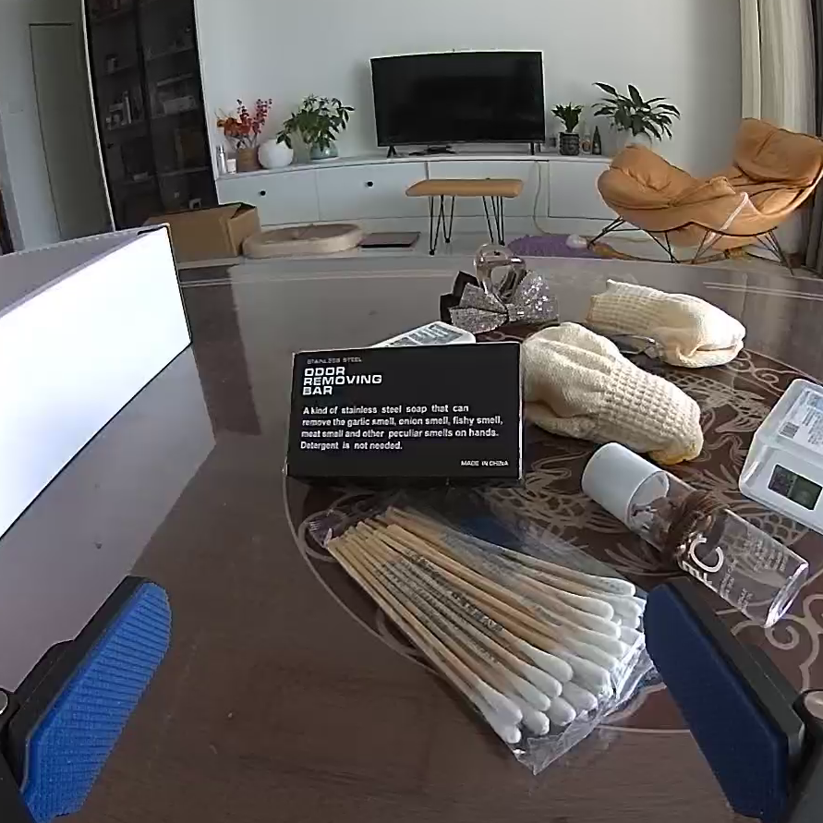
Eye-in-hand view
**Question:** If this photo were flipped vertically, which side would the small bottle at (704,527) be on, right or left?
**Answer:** right

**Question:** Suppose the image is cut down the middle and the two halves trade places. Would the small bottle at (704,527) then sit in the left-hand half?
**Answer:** yes

